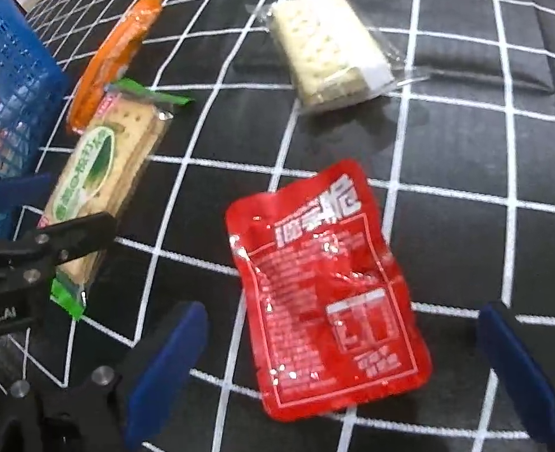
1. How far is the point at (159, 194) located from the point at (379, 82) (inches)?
~4.5 in
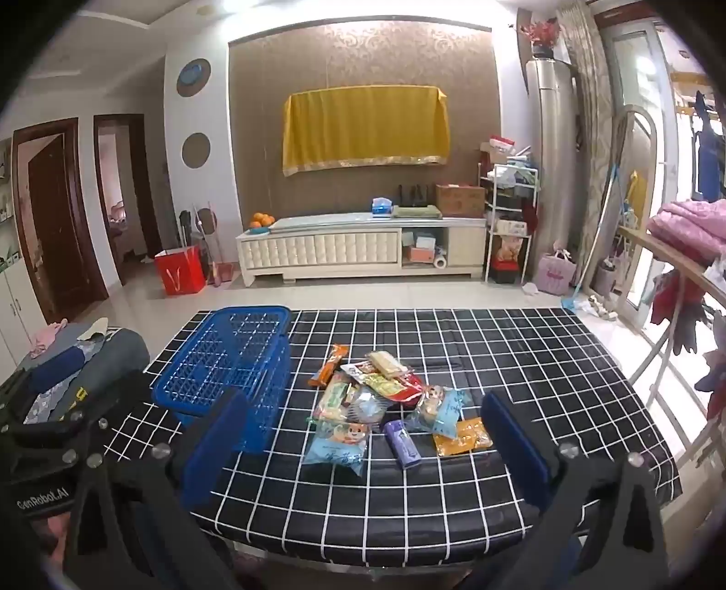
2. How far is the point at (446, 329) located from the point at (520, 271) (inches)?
~56.9 in
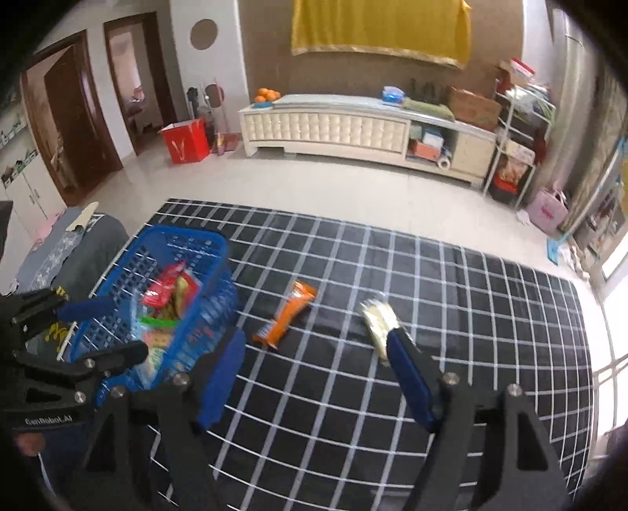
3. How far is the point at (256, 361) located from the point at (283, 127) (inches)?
~59.1 in
